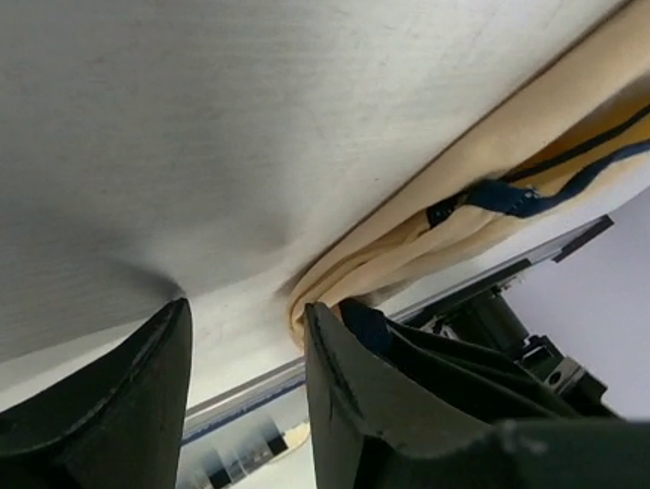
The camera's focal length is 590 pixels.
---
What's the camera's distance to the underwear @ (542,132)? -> 0.156m
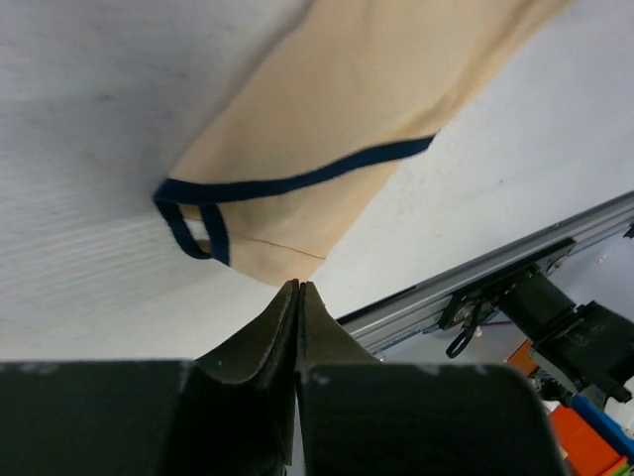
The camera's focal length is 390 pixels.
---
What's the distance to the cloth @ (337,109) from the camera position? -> 0.160m
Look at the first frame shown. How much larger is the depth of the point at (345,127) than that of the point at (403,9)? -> 0.024m
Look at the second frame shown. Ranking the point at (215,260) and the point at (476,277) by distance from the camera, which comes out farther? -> The point at (476,277)
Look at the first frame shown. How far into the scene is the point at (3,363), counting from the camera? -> 0.119m
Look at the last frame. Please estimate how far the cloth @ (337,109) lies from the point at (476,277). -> 0.287m
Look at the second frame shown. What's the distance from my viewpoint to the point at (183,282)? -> 0.185m
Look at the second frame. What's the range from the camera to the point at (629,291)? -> 0.623m
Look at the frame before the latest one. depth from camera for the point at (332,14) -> 0.083m
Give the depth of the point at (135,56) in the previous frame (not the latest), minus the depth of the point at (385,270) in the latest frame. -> -0.214m
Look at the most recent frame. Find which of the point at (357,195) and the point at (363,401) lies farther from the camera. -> The point at (357,195)
